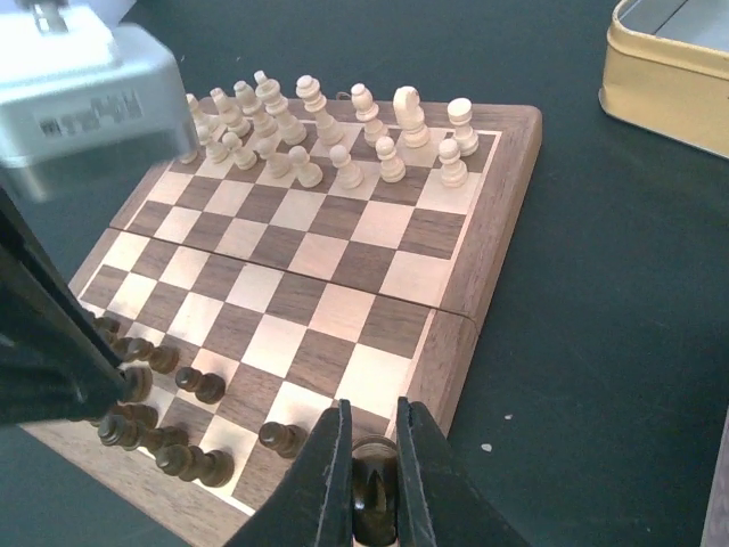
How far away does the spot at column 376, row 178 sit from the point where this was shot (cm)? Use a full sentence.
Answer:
The spot at column 376, row 178 appears at a camera distance of 27.9cm.
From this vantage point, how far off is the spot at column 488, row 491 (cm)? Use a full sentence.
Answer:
The spot at column 488, row 491 lies at roughly 19.9cm from the camera.
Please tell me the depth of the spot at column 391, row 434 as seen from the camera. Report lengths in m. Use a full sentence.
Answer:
The z-distance from the camera to the spot at column 391, row 434 is 0.200m.
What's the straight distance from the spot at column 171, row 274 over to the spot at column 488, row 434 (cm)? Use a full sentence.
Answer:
The direct distance between the spot at column 171, row 274 and the spot at column 488, row 434 works out to 21.8cm.
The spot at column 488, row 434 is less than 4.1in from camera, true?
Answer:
nope
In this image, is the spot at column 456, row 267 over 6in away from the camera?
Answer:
yep
